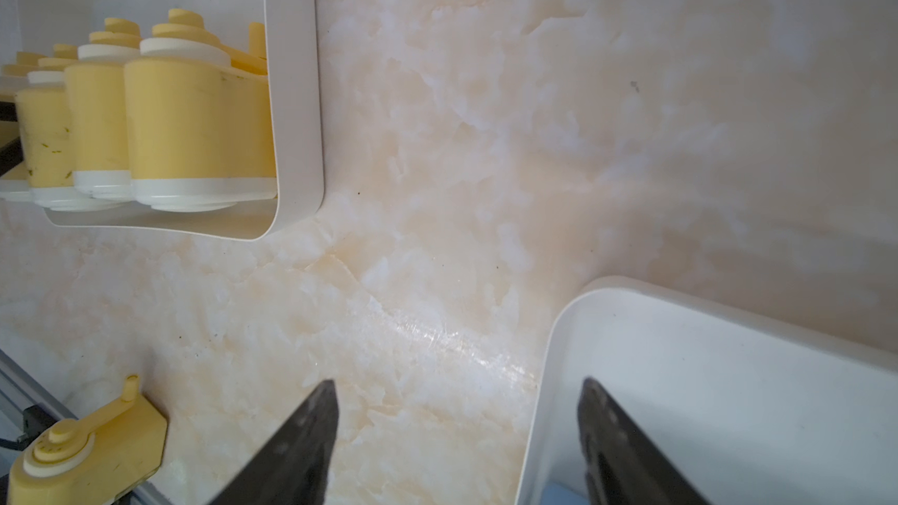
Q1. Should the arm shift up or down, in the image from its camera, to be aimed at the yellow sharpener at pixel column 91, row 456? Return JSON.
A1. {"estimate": "down"}

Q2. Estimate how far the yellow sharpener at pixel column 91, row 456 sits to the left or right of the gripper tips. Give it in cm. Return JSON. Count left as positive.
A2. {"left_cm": 27.9}

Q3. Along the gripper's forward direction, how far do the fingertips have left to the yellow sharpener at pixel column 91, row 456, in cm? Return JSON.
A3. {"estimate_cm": 9.4}

